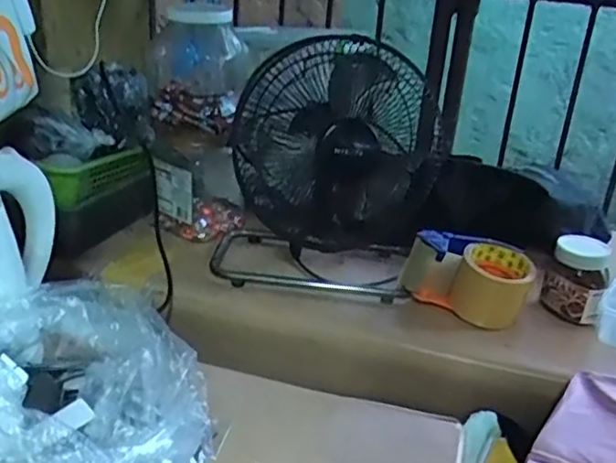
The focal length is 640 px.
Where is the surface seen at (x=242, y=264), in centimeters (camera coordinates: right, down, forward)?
(-9.5, 4.9, 92.8)

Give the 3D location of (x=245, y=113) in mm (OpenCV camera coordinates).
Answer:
(-77, -145, 784)

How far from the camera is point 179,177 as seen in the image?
95.8 centimetres

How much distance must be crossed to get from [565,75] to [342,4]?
3.310ft

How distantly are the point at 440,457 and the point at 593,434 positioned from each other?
0.477 feet

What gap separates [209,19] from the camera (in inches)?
34.48

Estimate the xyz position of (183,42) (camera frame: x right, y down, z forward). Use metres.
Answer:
(-0.178, -0.269, 0.907)

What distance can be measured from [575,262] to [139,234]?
605 millimetres

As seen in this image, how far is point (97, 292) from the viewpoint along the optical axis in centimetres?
60.8

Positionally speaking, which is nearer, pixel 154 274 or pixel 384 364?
pixel 384 364

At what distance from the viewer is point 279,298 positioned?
0.852 meters

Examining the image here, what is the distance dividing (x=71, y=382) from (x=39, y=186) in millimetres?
222

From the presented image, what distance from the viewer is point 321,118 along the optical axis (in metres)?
0.799

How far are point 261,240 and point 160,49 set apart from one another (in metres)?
0.325

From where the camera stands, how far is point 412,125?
90.4 centimetres

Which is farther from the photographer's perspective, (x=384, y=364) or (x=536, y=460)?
(x=384, y=364)

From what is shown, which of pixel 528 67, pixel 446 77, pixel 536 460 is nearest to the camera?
pixel 536 460

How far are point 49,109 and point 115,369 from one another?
53.9 cm

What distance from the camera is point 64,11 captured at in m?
1.067

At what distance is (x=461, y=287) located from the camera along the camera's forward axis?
81.7 centimetres

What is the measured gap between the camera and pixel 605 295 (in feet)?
2.643

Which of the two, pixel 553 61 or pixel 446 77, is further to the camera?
pixel 553 61

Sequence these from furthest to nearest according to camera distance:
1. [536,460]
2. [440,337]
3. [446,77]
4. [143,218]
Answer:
[446,77] → [143,218] → [440,337] → [536,460]
